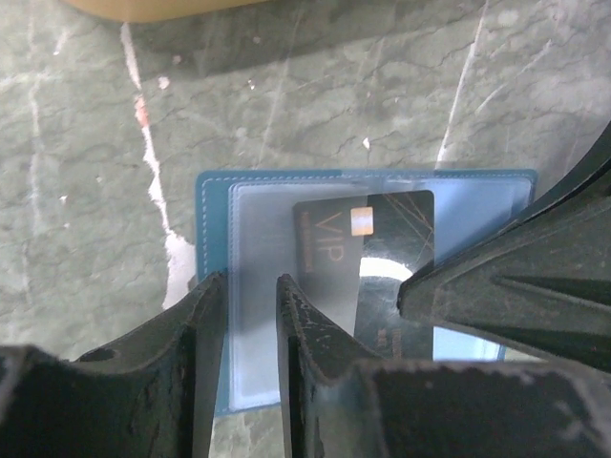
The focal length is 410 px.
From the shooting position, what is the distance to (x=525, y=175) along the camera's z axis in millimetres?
205

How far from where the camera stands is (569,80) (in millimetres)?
200

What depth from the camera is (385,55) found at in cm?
16.4

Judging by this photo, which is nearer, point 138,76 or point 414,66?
point 138,76

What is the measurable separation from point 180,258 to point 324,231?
58mm

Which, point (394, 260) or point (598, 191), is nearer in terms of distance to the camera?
point (598, 191)

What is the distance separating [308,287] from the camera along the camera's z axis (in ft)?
0.561

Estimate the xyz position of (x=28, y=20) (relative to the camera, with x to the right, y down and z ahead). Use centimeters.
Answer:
(-8.4, -6.3, 11.7)

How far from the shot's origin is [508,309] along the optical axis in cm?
15.8

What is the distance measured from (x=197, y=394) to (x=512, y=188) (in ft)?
0.566

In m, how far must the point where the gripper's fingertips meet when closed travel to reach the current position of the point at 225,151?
0.048

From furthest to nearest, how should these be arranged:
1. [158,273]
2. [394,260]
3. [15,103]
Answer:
[394,260] > [158,273] > [15,103]

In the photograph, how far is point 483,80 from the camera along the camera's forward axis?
18.3 cm

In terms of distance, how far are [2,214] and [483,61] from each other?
0.638 ft

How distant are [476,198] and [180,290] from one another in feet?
0.449

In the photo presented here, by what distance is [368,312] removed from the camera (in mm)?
181

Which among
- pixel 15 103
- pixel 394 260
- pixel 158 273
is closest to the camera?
pixel 15 103

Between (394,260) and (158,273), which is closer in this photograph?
(158,273)

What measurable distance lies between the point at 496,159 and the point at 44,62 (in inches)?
7.33

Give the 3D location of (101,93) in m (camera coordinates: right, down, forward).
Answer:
(-0.067, -0.044, 0.129)

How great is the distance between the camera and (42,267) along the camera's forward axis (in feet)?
0.445

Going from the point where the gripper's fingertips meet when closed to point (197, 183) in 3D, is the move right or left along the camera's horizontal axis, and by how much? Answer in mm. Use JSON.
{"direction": "left", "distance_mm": 20}

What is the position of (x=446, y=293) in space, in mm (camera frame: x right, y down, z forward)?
(53, 25, 162)

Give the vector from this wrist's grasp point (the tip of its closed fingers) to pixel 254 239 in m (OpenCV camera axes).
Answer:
(0.000, -0.014, 0.013)

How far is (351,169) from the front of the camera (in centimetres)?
17.0

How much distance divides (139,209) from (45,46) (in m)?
0.059

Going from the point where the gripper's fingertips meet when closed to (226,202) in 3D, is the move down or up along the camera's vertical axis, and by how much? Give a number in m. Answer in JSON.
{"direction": "up", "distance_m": 0.028}
